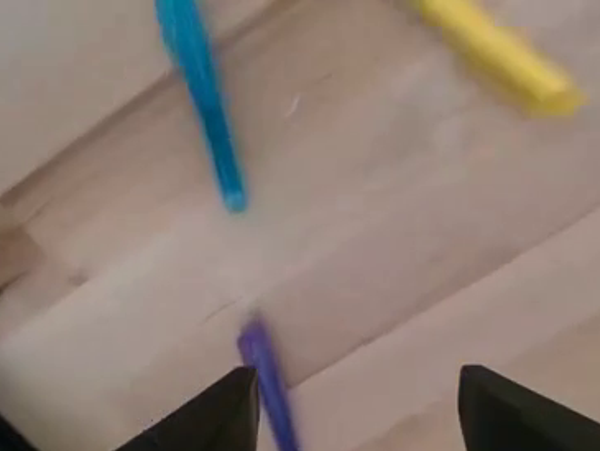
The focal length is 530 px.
What is the two-direction offset between the gripper axis and the yellow marker at (502, 55)? (Unit: cm) Answer in a sentence. To aim the arm at the yellow marker at (502, 55), jog it 6 cm to the right and 7 cm up.
Checking alignment with the blue marker at (253, 343): does the arm go left or right? Answer in a sentence. In the photo, the blue marker at (253, 343) is found to the left of the gripper.
Report the distance the yellow marker at (502, 55) lies ahead of the fingertips along the gripper's heading. (Unit: cm) Answer in a sentence. The approach depth from the fingertips to the yellow marker at (502, 55) is about 12 cm.
